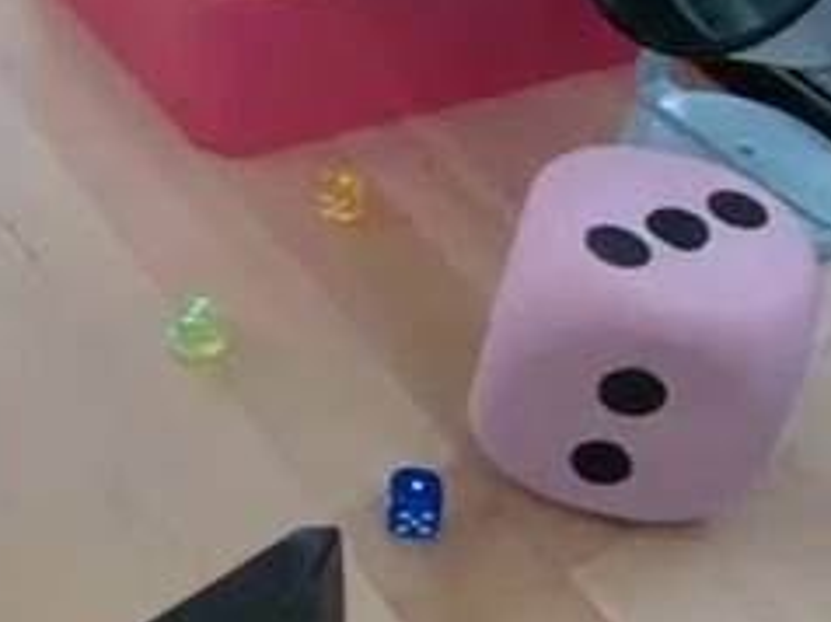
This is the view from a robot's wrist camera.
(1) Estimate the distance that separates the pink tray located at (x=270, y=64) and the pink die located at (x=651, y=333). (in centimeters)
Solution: 19.1 centimeters
